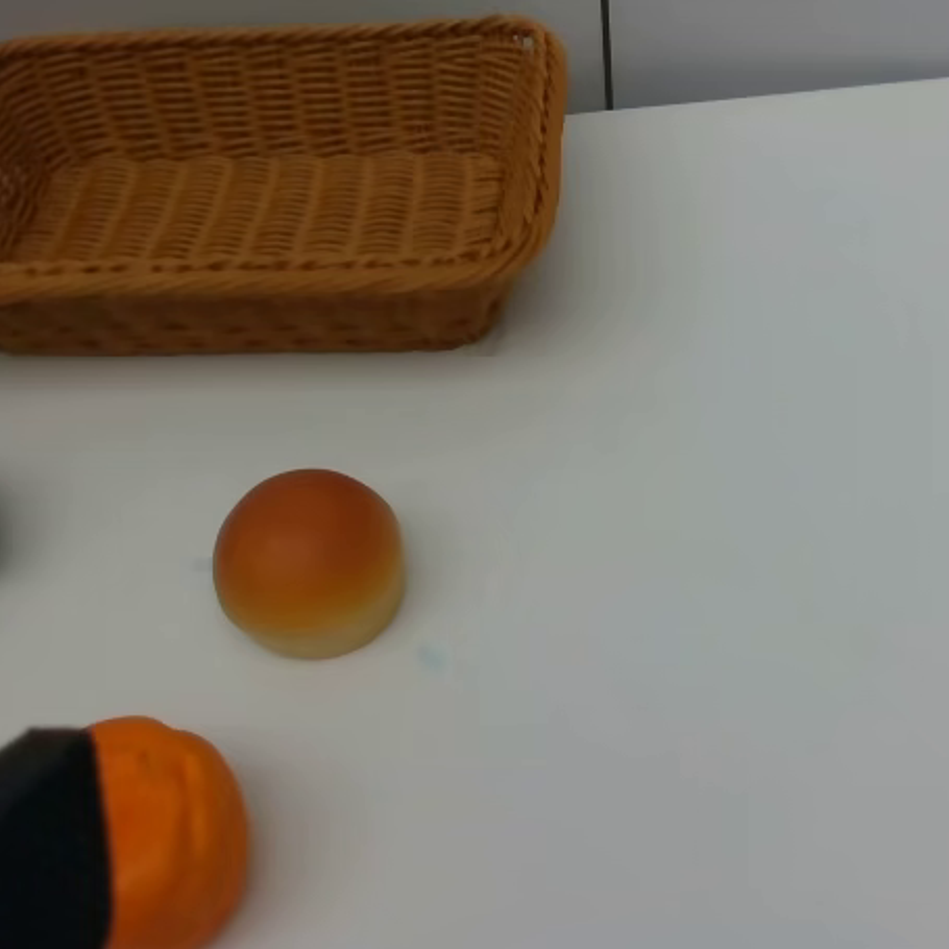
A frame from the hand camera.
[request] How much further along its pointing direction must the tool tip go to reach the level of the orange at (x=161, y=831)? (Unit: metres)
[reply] About 0.183 m.
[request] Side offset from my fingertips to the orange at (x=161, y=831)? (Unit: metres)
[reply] Looks like 0.102 m to the left.
